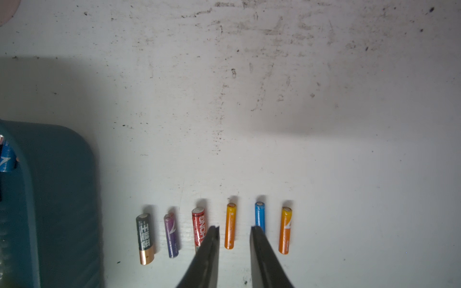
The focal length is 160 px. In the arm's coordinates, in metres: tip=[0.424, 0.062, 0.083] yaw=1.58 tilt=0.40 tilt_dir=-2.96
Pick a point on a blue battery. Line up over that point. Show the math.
Blue battery: pixel (260, 217)
Spot straight below the gripper: (236, 189)
Error right in the image ≈ 0.024 m
Error up in the image ≈ -0.023 m
Image right, in the arm's axes = (cos(yaw), sin(yaw)) = (cos(1.58), sin(1.58)) = (-0.009, 1.000)
Image up, in the arm's axes = (-sin(yaw), cos(yaw)) = (-1.000, -0.009)
Move = error right × image right + error up × image up = 0.024 × (-0.009, 1.000) + (-0.023) × (-1.000, -0.009) = (0.023, 0.024) m
Target = tip + move = (0.424, 0.062) + (0.023, 0.024) = (0.447, 0.086) m
Distance to move = √(0.023² + 0.024²) = 0.033 m
Lined up before the move (within 0.02 m)? 0.033 ≥ 0.02, so no
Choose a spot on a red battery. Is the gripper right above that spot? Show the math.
Red battery: pixel (199, 223)
Spot straight below the gripper: (236, 189)
Error right in the image ≈ -0.036 m
Error up in the image ≈ -0.030 m
Image right, in the arm's axes = (cos(yaw), sin(yaw)) = (cos(1.58), sin(1.58)) = (-0.009, 1.000)
Image up, in the arm's axes = (-sin(yaw), cos(yaw)) = (-1.000, -0.009)
Move = error right × image right + error up × image up = -0.036 × (-0.009, 1.000) + (-0.030) × (-1.000, -0.009) = (0.030, -0.036) m
Target = tip + move = (0.424, 0.062) + (0.030, -0.036) = (0.454, 0.026) m
Distance to move = √(0.030² + (-0.036)²) = 0.047 m
Lined up (within 0.02 m)? 0.047 ≥ 0.02, so no
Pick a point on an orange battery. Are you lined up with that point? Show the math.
Orange battery: pixel (285, 222)
Spot straight below the gripper: (236, 189)
Error right in the image ≈ 0.050 m
Error up in the image ≈ -0.026 m
Image right, in the arm's axes = (cos(yaw), sin(yaw)) = (cos(1.58), sin(1.58)) = (-0.009, 1.000)
Image up, in the arm's axes = (-sin(yaw), cos(yaw)) = (-1.000, -0.009)
Move = error right × image right + error up × image up = 0.050 × (-0.009, 1.000) + (-0.026) × (-1.000, -0.009) = (0.026, 0.050) m
Target = tip + move = (0.424, 0.062) + (0.026, 0.050) = (0.450, 0.112) m
Distance to move = √(0.026² + 0.050²) = 0.056 m
Lined up (within 0.02 m)? 0.056 ≥ 0.02, so no
